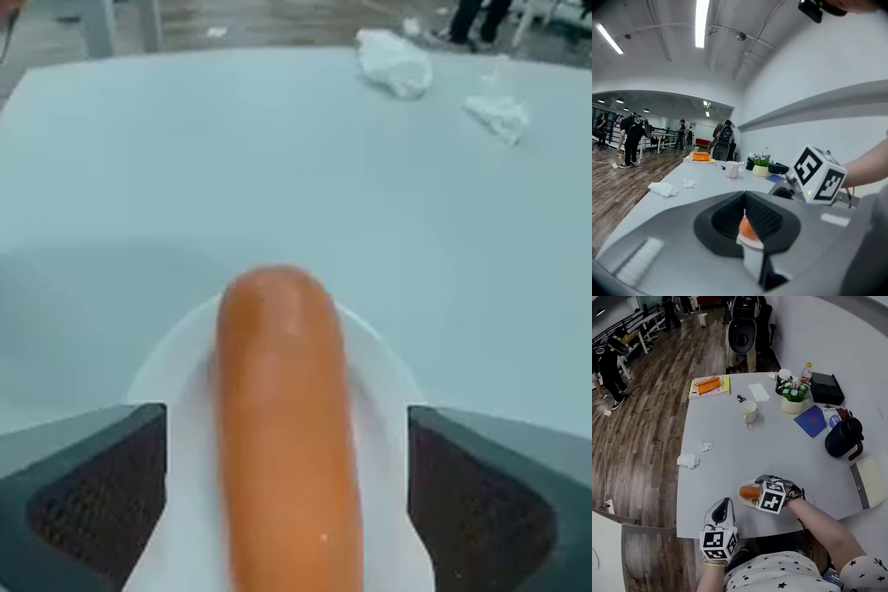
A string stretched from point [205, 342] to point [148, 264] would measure 0.06 m.
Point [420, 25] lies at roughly 2.08 m from the camera.
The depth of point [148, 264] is 0.18 m.
